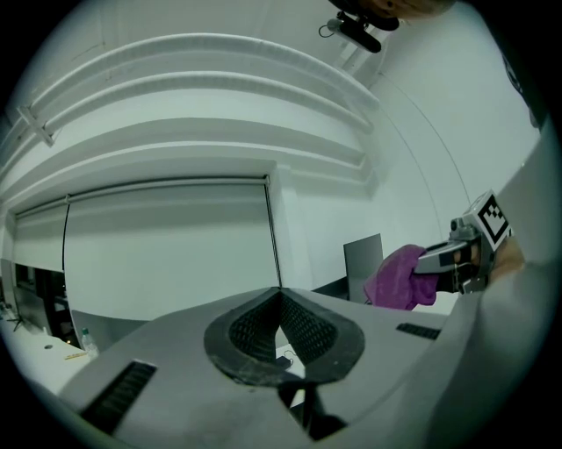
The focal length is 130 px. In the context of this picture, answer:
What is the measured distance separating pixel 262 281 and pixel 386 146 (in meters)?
1.657

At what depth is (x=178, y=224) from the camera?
2.303 ft

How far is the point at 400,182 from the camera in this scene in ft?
3.098

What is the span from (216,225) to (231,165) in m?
0.399

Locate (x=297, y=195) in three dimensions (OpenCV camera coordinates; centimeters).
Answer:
(11.3, -17.8, 84.1)

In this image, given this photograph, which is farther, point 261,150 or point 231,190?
point 231,190

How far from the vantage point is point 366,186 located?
1210 mm

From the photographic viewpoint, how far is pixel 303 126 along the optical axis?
34.45 inches

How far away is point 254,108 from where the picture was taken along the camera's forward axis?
751 millimetres

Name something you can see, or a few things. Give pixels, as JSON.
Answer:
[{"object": "cloth", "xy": [399, 278]}]

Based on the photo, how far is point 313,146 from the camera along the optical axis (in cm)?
99.9

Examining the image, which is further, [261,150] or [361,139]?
[361,139]

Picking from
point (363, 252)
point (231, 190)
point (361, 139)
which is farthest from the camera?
point (361, 139)

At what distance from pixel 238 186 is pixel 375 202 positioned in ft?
4.192

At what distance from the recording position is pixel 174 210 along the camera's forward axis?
71.0 centimetres

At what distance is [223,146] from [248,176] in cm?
28.1

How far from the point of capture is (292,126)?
82.7 cm

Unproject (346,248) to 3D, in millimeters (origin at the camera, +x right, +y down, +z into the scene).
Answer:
(282, 108, 519)
